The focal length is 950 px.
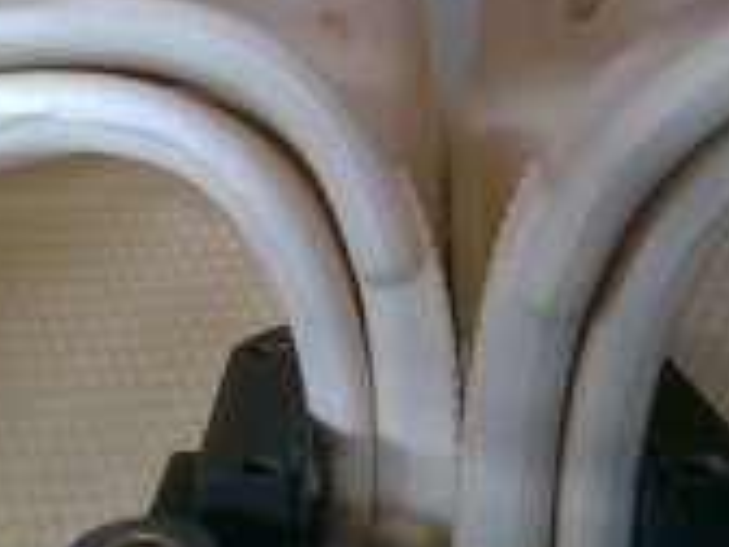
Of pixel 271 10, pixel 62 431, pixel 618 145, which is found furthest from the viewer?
pixel 62 431

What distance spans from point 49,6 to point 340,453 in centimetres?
4.8

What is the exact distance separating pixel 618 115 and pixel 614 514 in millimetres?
33

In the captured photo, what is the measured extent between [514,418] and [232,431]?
0.025m

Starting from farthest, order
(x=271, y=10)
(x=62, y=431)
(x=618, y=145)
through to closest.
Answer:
(x=62, y=431) → (x=271, y=10) → (x=618, y=145)

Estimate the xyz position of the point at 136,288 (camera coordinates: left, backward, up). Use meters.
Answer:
(0.040, -0.168, -0.003)

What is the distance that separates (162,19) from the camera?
3.38 inches

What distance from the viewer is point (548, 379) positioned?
7.8 cm

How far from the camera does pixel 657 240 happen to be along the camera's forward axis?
7.5 centimetres

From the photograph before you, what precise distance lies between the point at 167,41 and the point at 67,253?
0.092m

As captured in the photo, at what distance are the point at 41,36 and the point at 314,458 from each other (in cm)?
4.5

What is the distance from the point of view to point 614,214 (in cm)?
7.4

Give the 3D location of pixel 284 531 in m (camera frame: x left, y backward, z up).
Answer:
(0.007, -0.076, -0.021)

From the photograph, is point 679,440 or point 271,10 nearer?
point 679,440

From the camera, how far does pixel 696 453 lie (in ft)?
0.253

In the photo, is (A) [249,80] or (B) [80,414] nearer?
(A) [249,80]

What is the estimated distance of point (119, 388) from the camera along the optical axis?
0.162m

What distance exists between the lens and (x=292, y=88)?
0.087 metres

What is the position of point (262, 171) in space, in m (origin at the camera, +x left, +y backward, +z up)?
(0.009, -0.087, 0.009)

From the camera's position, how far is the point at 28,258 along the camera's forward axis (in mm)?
169

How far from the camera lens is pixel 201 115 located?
3.38 inches
